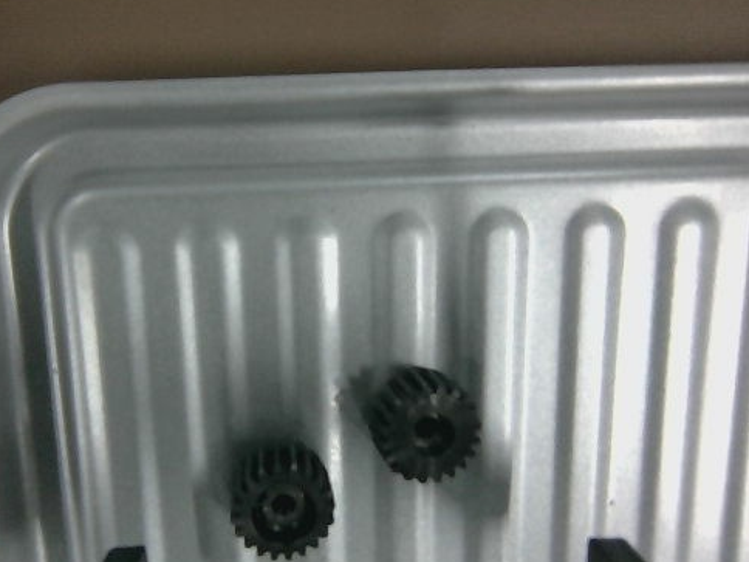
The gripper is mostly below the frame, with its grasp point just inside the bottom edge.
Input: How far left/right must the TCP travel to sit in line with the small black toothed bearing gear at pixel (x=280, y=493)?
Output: Left: 0.7 inches
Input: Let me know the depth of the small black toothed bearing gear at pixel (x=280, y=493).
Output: 6.1 inches
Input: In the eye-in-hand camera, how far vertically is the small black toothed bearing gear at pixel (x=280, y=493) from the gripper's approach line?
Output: Up: 0.6 inches
